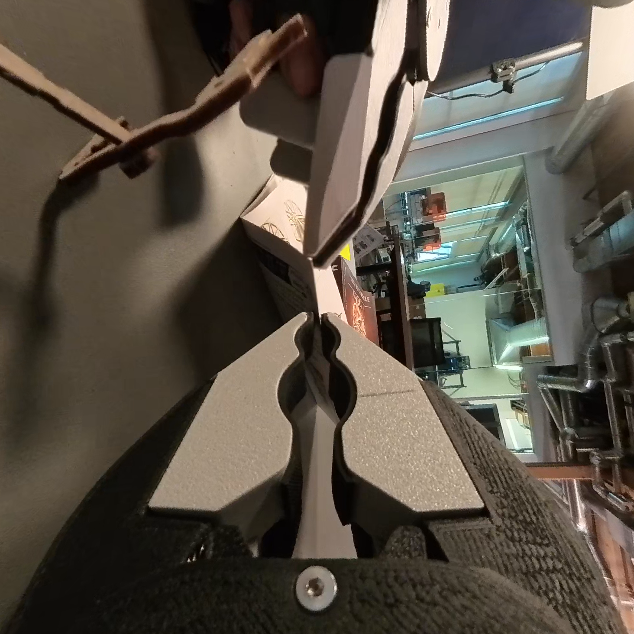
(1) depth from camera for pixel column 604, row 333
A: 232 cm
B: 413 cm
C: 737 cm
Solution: B
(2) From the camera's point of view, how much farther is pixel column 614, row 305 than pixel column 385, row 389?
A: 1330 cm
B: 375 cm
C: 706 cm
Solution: B
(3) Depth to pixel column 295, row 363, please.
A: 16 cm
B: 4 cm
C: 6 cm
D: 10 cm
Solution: D
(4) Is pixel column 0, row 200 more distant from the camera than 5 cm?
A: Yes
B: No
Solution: A
